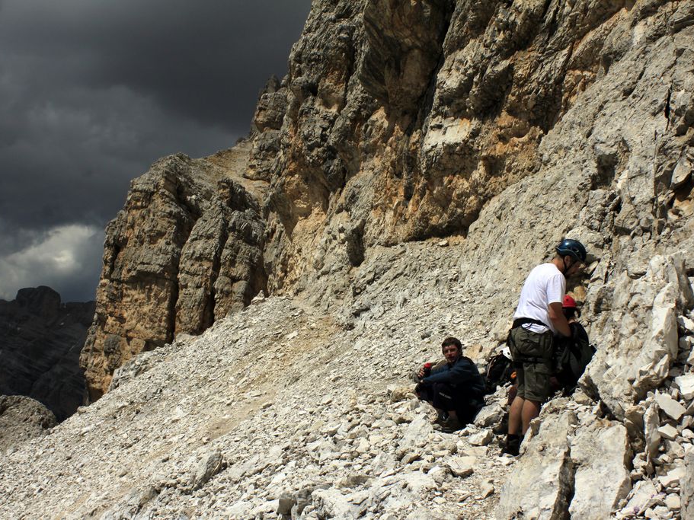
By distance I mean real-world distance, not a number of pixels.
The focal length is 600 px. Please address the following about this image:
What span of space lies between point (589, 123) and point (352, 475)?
9.72 meters

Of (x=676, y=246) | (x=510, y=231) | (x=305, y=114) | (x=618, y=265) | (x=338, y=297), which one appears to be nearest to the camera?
(x=676, y=246)

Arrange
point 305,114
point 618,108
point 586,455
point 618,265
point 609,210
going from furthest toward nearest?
point 305,114, point 618,108, point 609,210, point 618,265, point 586,455

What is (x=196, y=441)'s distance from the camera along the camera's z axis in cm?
1419

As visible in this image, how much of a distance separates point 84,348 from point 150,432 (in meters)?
34.1

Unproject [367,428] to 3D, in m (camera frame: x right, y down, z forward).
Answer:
(0.29, 2.40, 8.54)

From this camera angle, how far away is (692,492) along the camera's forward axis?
374 cm

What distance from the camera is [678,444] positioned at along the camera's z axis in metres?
4.22

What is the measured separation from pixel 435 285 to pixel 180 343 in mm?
16062

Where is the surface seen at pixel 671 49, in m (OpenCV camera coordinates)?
(5.97, -3.88, 10.90)

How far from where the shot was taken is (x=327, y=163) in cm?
2698

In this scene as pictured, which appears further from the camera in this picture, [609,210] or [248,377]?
[248,377]

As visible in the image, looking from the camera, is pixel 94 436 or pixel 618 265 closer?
pixel 618 265

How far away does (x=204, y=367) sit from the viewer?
21.2 m

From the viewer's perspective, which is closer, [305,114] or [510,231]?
[510,231]

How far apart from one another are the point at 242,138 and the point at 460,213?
53.8m

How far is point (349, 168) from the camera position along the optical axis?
25.3 metres

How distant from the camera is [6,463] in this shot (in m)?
22.1

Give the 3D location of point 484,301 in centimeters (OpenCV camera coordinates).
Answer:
(295, 88, 1282)

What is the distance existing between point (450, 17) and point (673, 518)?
18.6 meters

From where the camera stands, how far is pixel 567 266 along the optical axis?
21.8 feet

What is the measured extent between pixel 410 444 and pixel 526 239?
698cm

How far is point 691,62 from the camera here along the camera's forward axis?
9.03 m
